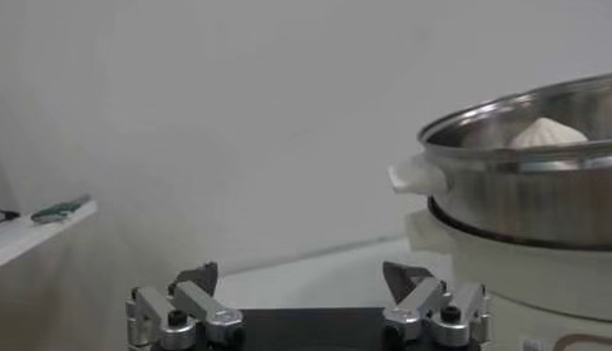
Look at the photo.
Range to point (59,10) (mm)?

668 millimetres.

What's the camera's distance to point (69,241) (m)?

0.764 metres.

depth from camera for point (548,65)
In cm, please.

67.5 centimetres.

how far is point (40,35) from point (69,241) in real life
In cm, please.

37.8 centimetres.

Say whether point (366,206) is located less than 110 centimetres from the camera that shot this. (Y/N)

Y.

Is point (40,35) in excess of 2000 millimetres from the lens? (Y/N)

N.

